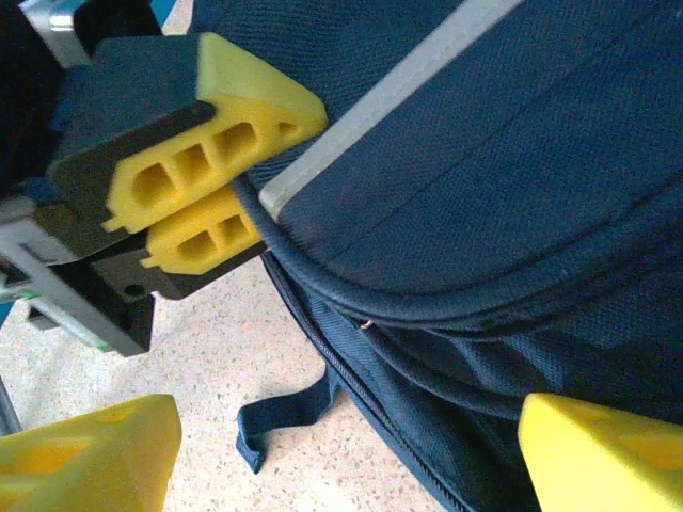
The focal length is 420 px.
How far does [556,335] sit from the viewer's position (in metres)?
0.095

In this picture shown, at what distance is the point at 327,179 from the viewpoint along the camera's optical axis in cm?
9.4

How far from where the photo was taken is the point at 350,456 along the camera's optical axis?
0.792 feet

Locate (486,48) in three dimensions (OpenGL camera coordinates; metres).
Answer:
(0.028, 0.041, -0.081)

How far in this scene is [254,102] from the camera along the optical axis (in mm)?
102

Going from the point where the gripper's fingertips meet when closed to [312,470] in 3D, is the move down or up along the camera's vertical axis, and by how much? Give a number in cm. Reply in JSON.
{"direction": "down", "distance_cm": 9.3}

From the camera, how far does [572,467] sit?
0.074 metres

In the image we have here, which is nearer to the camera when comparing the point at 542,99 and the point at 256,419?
the point at 542,99

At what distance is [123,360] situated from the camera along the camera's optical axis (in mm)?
380

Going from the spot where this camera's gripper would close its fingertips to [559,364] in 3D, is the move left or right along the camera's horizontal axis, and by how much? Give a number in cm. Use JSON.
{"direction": "right", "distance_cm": 4.8}

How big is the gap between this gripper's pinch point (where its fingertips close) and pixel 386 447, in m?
0.156

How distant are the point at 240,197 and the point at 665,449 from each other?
0.101 meters

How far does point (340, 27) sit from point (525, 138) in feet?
0.217

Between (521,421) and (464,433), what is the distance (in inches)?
1.71

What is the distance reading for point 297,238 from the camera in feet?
0.314

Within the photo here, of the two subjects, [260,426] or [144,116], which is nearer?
[144,116]

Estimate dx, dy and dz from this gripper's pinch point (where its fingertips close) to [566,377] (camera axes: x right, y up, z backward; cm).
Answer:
(5.0, 0.8, -0.3)

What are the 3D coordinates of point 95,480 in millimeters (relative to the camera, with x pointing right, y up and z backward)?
(-39, -35, -65)

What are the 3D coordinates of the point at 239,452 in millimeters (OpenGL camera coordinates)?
(-70, -131, -283)

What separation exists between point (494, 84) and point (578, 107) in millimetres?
16

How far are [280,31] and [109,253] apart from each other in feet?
0.261

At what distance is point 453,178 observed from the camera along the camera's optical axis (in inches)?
3.27

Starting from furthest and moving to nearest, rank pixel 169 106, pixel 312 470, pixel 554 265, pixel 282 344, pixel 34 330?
1. pixel 34 330
2. pixel 282 344
3. pixel 312 470
4. pixel 169 106
5. pixel 554 265

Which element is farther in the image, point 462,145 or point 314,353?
point 314,353

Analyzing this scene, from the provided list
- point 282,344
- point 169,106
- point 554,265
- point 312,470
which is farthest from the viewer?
point 282,344

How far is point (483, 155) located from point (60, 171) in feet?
0.287

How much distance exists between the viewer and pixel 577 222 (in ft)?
0.245
